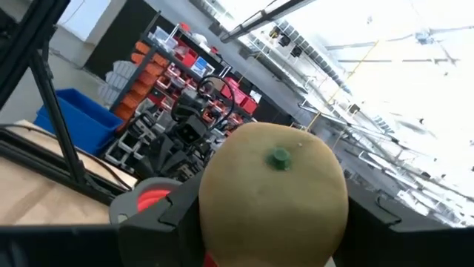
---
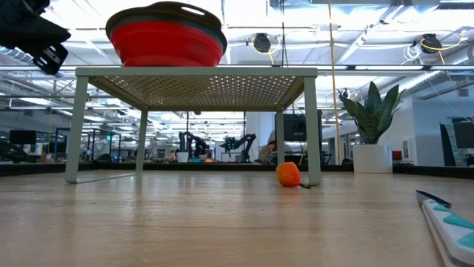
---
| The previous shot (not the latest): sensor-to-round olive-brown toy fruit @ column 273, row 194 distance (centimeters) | 7 |
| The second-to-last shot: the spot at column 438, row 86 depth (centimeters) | 313 |
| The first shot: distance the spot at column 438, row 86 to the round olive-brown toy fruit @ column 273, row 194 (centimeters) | 410 |
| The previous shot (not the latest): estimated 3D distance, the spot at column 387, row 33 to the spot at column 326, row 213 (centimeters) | 372 |
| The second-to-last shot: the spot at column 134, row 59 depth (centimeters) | 247 |
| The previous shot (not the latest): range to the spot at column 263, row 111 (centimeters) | 517 |
